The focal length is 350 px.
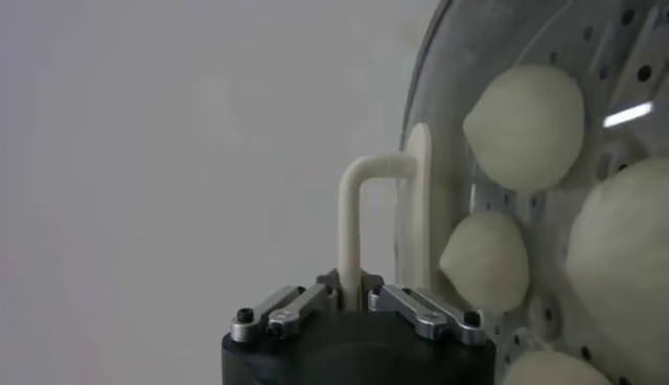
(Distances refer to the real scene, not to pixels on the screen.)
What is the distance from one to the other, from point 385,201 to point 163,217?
0.333m

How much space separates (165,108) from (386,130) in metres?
0.338

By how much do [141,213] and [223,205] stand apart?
0.118 meters

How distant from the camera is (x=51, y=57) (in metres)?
0.508

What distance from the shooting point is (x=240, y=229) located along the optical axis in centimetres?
50.7

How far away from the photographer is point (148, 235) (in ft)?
1.630

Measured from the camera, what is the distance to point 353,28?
55.4cm

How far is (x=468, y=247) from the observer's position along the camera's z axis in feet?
0.873

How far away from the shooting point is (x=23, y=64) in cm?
50.3

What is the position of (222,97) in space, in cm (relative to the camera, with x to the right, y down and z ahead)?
(-17.5, -14.7, 52.5)

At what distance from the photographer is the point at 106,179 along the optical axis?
1.636ft

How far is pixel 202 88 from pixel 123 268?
0.287 metres

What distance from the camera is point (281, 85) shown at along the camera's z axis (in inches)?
21.02

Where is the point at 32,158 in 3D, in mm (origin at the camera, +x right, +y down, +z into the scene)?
(-438, -51, 491)
